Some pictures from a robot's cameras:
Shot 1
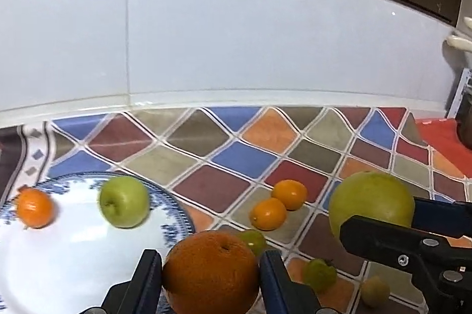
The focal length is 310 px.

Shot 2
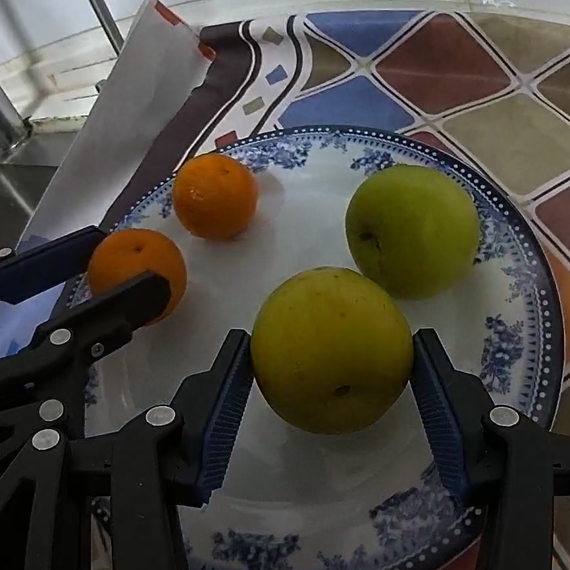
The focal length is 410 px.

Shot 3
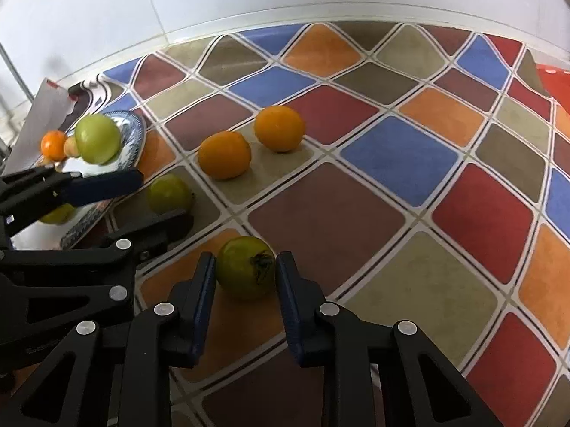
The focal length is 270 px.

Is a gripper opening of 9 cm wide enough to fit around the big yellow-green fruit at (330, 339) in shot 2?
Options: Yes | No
Yes
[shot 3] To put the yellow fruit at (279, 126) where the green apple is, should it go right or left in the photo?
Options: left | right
left
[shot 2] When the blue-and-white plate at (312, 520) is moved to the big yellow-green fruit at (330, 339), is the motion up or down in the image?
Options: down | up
up
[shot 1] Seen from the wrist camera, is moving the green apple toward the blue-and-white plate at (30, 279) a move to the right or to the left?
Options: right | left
left
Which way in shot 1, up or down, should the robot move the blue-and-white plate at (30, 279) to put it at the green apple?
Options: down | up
up
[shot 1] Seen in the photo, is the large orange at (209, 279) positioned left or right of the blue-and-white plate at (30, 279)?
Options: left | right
right
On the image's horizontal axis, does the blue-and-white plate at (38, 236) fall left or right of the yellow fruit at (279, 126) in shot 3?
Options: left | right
left
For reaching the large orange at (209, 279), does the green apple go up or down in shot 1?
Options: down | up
down
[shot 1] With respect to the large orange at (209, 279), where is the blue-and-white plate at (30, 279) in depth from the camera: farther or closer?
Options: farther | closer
farther
